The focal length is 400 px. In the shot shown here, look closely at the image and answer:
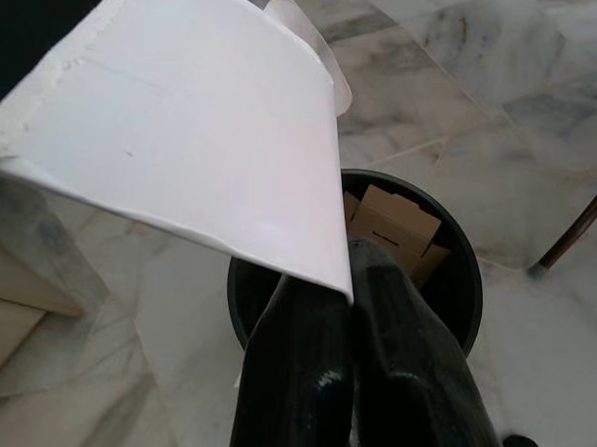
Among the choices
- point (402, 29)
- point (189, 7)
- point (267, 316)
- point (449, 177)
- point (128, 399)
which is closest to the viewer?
point (267, 316)

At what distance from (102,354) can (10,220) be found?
379 millimetres

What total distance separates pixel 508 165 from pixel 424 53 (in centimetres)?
34.3

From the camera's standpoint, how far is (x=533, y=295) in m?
0.740

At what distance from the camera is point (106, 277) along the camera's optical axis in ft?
2.633

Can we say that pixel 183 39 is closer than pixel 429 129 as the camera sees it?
Yes

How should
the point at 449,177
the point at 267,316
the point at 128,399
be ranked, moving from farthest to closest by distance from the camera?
1. the point at 449,177
2. the point at 128,399
3. the point at 267,316

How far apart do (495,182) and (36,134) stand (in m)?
0.902

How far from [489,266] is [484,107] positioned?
1.239ft

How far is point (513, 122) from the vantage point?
2.902 ft

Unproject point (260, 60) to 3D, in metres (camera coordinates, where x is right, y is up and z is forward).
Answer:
(-0.009, 0.039, 0.095)

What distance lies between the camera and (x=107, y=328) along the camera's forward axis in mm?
763

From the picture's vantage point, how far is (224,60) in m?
0.085

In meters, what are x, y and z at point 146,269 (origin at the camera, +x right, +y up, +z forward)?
(-0.306, -0.092, 0.801)

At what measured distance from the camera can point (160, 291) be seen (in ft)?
2.559

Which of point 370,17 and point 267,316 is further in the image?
point 370,17

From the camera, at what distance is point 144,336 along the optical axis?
747 millimetres

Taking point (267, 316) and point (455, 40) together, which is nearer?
point (267, 316)

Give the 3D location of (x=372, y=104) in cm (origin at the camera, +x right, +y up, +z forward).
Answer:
(16.9, 27.5, 91.0)

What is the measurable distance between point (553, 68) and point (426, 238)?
73.2 centimetres

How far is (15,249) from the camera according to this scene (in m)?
0.840

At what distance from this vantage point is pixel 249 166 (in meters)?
0.070

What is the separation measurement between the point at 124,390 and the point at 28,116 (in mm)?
776
